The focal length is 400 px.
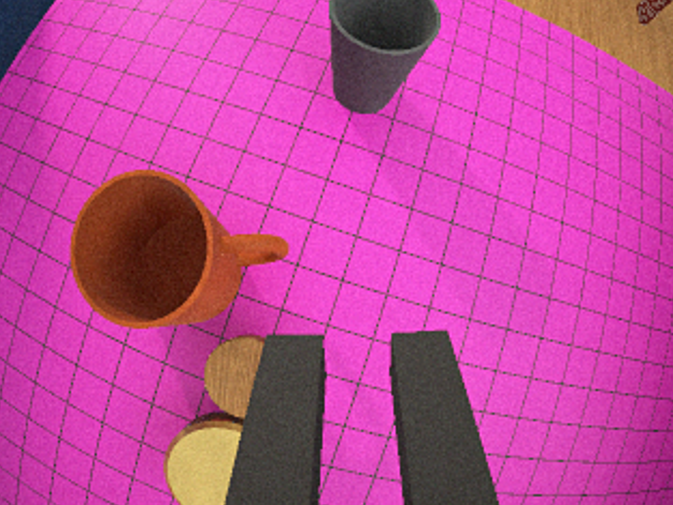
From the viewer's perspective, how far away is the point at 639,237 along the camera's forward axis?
13.01 inches

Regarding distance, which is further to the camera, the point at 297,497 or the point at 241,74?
the point at 241,74

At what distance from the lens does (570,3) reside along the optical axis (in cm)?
120.7

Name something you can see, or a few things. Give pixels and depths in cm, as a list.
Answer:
- cylinder (233, 372): 24.9 cm
- mug (160, 252): 28.5 cm
- cup (381, 24): 27.5 cm
- can (203, 465): 23.7 cm

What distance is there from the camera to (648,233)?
33.2 cm

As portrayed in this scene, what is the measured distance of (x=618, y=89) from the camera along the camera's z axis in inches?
14.02

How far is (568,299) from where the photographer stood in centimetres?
31.3

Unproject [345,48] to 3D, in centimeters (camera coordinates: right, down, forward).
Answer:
(0.5, -12.7, 23.0)

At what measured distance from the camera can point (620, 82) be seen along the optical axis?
0.358 meters

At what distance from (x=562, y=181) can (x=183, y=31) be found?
38.0 centimetres

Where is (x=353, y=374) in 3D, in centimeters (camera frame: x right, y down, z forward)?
(1.2, 9.1, 29.0)

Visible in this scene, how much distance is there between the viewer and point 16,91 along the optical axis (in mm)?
292

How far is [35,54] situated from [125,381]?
330 millimetres

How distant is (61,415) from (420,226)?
333 mm

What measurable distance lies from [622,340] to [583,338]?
0.052m

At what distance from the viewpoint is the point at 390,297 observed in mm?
300
